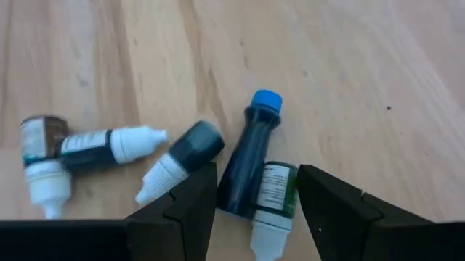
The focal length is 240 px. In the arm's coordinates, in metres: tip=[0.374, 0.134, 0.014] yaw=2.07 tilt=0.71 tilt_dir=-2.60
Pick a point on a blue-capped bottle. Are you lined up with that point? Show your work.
Blue-capped bottle: at (250, 156)
Going straight down, the gripper lands at: (256, 171)
Gap right in the image ~ -0.003 m
Gap up in the image ~ 0.005 m
Image right, in the arm's axes = (cos(yaw), sin(yaw)) = (cos(2.07), sin(2.07)) = (-0.479, 0.878)
Image up, in the arm's axes = (-sin(yaw), cos(yaw)) = (-0.878, -0.479)
Move = gap right * image right + gap up * image up = -0.003 * (-0.479, 0.878) + 0.005 * (-0.878, -0.479) = (-0.003, -0.005) m
Goal = tip + move = (0.374, 0.134) + (-0.003, -0.005) = (0.371, 0.129) m
Distance to move = sqrt((-0.003)**2 + (-0.005)**2) = 0.006 m
Lined up (within 0.02 m)? 0.006 < 0.02, so yes
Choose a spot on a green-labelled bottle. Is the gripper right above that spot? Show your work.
Green-labelled bottle: at (275, 199)
Going straight down, the gripper lands at: (256, 171)
Gap right in the image ~ 0.007 m
Gap up in the image ~ -0.013 m
Image right, in the arm's axes = (cos(yaw), sin(yaw)) = (cos(2.07), sin(2.07)) = (-0.479, 0.878)
Image up, in the arm's axes = (-sin(yaw), cos(yaw)) = (-0.878, -0.479)
Move = gap right * image right + gap up * image up = 0.007 * (-0.479, 0.878) + (-0.013) * (-0.878, -0.479) = (0.008, 0.012) m
Goal = tip + move = (0.374, 0.134) + (0.008, 0.012) = (0.382, 0.146) m
Distance to move = sqrt(0.008**2 + 0.012**2) = 0.014 m
Lined up (within 0.02 m)? 0.014 < 0.02, so yes
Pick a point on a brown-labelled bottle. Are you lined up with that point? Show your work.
Brown-labelled bottle: at (36, 141)
Going straight down, the gripper lands at: (256, 171)
Gap right in the image ~ -0.103 m
Gap up in the image ~ 0.013 m
Image right, in the arm's axes = (cos(yaw), sin(yaw)) = (cos(2.07), sin(2.07)) = (-0.479, 0.878)
Image up, in the arm's axes = (-sin(yaw), cos(yaw)) = (-0.878, -0.479)
Move = gap right * image right + gap up * image up = -0.103 * (-0.479, 0.878) + 0.013 * (-0.878, -0.479) = (0.038, -0.097) m
Goal = tip + move = (0.374, 0.134) + (0.038, -0.097) = (0.412, 0.037) m
Distance to move = sqrt(0.038**2 + (-0.097)**2) = 0.104 m
Lined up (within 0.02 m)? 0.104 >= 0.02, so no
